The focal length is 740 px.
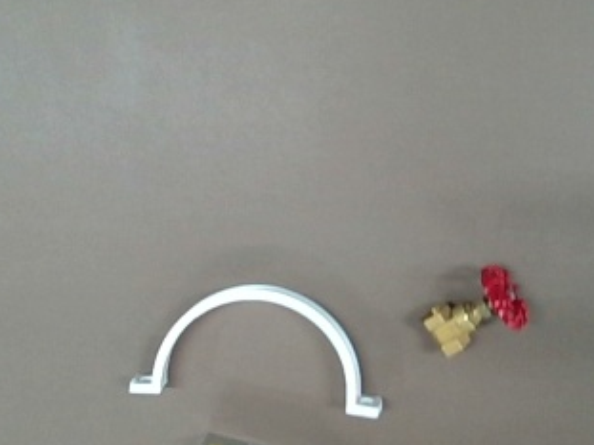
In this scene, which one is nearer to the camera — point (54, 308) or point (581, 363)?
point (581, 363)

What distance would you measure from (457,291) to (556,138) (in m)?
0.136

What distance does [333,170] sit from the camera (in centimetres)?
57.0

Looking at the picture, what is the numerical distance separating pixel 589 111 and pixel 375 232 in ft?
0.595

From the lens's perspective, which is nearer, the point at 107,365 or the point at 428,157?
the point at 428,157

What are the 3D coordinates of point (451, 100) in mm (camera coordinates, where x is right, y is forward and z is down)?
(116, 555, -91)

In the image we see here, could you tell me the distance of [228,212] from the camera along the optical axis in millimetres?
582

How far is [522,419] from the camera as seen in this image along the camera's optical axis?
57.4 cm

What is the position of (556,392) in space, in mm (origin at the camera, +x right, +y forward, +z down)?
(205, 569, 134)

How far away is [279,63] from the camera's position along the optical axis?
56.6 centimetres

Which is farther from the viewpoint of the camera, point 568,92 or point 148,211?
point 148,211

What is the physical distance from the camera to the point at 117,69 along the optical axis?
57.9cm

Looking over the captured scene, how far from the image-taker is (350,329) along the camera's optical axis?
58.1 cm

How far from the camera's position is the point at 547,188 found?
55.4 cm

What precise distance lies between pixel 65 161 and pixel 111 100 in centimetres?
6.1

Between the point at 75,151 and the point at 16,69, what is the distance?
77mm

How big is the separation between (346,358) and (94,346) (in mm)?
208

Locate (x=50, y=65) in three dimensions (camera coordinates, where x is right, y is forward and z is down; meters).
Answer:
(-0.189, 0.584, -0.120)

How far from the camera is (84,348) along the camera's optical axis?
23.85 inches

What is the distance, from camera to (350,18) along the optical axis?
557mm

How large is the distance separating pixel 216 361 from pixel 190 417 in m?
0.053
